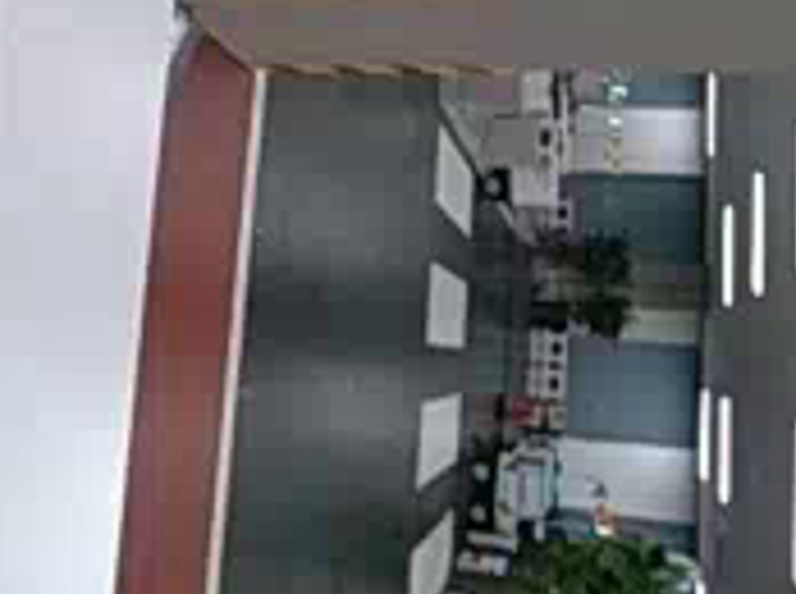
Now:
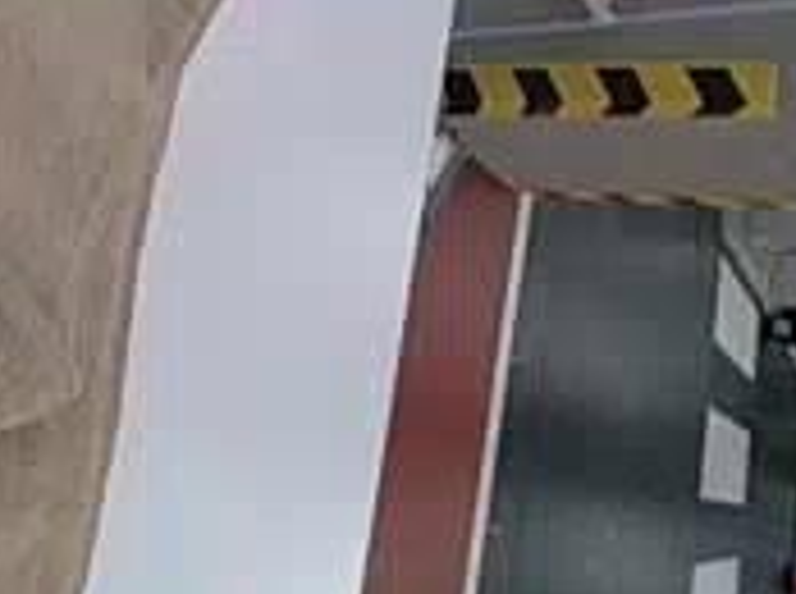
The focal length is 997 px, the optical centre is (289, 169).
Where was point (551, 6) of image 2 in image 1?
out of view
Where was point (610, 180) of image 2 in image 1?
[339, 52]
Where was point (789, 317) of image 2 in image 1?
[498, 176]
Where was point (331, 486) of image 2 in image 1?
[98, 335]
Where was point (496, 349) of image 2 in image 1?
[239, 222]
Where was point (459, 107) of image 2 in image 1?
out of view
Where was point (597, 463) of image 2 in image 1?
[335, 321]
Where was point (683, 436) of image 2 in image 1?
[410, 291]
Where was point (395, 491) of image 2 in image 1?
[149, 364]
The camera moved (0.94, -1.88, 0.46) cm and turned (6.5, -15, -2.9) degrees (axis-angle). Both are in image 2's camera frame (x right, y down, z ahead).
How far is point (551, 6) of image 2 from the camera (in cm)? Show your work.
Same point in image 1: out of view, so can't triangulate
Estimated depth ≈ 220.6 cm
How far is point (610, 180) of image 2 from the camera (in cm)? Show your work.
Same point in image 1: (339, 52)
Lens distortion: small
Corrected for the turn = (339, 52) rotated by (-6.5, 15, 2.9) degrees = (613, 173)
Disparity in y = 173 − 180 = -7 px, too small to triangulate
Estimated depth ≈ 267.5 cm
